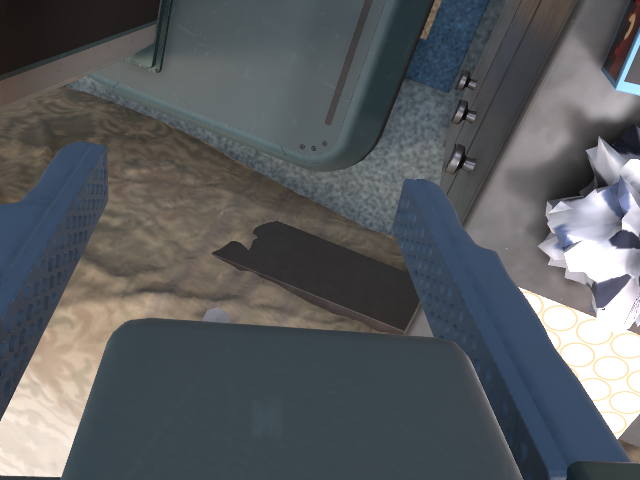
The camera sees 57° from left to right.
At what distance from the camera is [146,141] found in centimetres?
118.4

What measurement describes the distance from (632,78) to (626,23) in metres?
0.05

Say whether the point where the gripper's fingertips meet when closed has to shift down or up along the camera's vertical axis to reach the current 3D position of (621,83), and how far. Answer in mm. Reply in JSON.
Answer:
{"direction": "up", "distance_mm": 88}

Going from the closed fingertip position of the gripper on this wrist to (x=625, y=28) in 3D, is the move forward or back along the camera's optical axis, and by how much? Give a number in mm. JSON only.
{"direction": "forward", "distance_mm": 234}

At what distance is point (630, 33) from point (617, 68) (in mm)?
23

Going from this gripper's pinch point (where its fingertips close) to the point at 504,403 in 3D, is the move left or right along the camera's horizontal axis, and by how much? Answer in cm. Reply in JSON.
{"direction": "right", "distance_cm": 4.8}

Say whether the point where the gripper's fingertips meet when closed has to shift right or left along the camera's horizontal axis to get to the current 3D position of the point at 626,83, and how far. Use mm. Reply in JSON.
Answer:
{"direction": "right", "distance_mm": 217}

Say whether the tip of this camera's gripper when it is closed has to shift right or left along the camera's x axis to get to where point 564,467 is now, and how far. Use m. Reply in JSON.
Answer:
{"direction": "right", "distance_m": 0.052}

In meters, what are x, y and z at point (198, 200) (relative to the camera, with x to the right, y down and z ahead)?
(-0.227, -0.074, 1.110)

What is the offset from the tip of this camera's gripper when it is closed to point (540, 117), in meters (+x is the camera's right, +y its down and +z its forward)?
(0.189, -0.081, 0.296)

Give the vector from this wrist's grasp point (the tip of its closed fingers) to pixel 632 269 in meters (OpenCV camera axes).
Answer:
(0.244, 0.036, 0.263)

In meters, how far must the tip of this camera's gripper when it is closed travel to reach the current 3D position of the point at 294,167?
1.09

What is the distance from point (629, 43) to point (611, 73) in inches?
1.01

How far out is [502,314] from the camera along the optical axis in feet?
0.38

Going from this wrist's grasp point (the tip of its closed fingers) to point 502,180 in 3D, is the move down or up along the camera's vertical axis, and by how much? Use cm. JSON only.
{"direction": "up", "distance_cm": 3.5}

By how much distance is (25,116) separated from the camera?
1135mm

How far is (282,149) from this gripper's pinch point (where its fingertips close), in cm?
79.7

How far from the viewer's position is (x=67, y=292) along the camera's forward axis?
0.87 metres

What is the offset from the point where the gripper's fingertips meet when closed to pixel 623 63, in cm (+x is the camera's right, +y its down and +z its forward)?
(21.5, -10.0, 21.9)

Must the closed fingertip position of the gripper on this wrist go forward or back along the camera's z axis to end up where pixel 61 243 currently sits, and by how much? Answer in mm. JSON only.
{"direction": "back", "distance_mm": 46}
